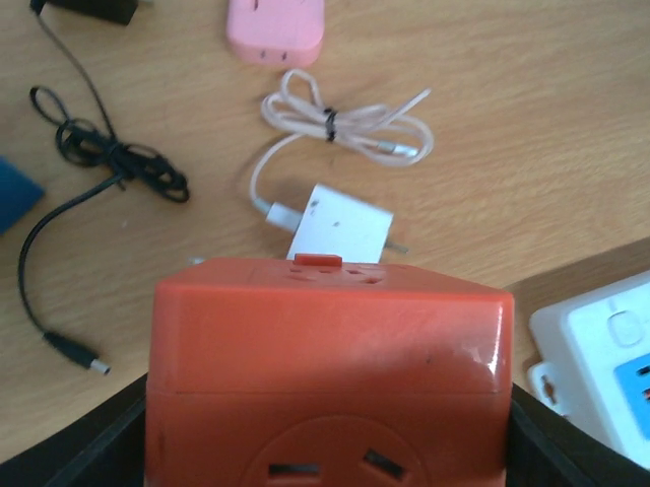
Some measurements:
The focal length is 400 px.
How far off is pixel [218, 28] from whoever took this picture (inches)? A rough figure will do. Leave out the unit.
10
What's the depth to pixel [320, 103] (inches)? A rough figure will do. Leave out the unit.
9
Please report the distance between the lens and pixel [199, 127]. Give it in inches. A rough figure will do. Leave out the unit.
9
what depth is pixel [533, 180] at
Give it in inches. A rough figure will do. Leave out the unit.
10
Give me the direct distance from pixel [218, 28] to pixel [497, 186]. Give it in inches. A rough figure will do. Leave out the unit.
8
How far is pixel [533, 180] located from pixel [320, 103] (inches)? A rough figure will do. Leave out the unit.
5
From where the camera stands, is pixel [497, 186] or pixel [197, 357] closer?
pixel [197, 357]
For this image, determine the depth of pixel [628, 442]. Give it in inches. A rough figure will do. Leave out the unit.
7
